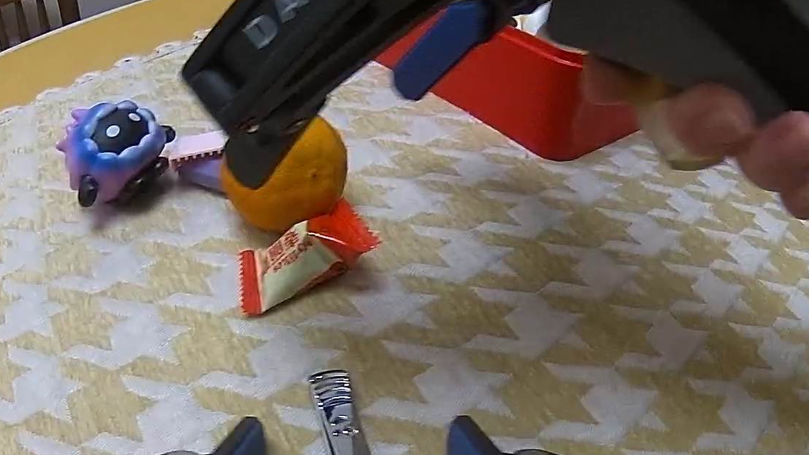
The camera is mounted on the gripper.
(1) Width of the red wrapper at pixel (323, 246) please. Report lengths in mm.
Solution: About 22 mm.
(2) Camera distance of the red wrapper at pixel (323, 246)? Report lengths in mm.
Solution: The camera is 196 mm from the red wrapper at pixel (323, 246).
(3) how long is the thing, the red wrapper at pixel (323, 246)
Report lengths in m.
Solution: Approximately 0.05 m.
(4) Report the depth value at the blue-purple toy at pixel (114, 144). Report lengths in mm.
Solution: I'd estimate 220 mm.
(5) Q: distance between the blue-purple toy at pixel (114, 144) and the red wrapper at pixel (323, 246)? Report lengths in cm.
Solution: The distance is about 11 cm.
